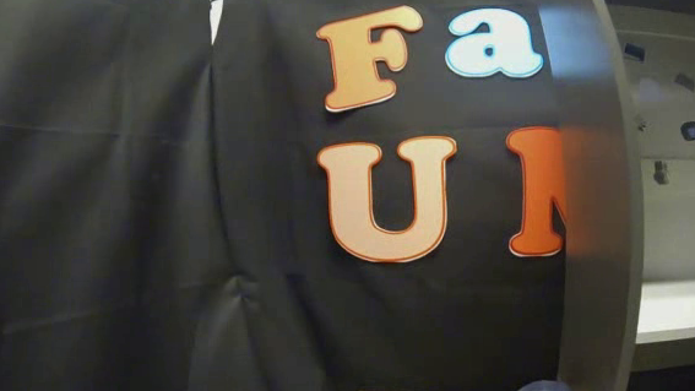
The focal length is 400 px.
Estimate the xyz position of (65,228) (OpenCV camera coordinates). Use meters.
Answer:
(-0.607, 0.059, 0.681)

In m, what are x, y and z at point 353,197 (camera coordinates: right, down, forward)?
(0.013, 0.006, 0.824)

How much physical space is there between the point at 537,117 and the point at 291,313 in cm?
74.1

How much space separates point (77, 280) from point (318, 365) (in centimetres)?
61.2

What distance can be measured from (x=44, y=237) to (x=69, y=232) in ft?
0.21

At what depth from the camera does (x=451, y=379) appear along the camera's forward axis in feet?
2.50

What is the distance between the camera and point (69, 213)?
0.69 metres

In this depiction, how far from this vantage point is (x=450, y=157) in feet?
2.51

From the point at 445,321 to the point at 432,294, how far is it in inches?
2.91

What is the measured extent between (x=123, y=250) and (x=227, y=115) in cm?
42.8

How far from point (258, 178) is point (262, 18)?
45.0cm

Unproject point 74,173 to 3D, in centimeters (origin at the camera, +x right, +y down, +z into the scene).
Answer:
(-59.0, -7.2, 69.8)

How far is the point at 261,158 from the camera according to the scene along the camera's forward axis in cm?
90.0

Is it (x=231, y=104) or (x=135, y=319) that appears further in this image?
(x=231, y=104)

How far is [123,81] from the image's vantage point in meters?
0.74

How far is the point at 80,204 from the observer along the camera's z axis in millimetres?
693

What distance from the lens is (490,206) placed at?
74.4cm

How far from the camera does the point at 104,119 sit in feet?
2.37

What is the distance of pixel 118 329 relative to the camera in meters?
0.68
